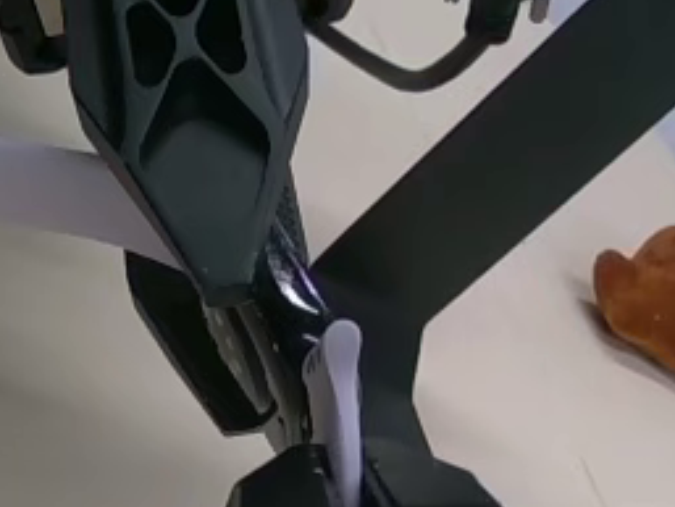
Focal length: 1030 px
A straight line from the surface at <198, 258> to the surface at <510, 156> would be 189mm long.
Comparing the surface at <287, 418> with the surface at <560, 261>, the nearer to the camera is the surface at <287, 418>.
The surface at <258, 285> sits 117mm from the camera.
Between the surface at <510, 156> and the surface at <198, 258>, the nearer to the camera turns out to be the surface at <198, 258>.
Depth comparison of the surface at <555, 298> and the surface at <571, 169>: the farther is the surface at <555, 298>.
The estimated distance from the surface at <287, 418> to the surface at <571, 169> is 195mm.
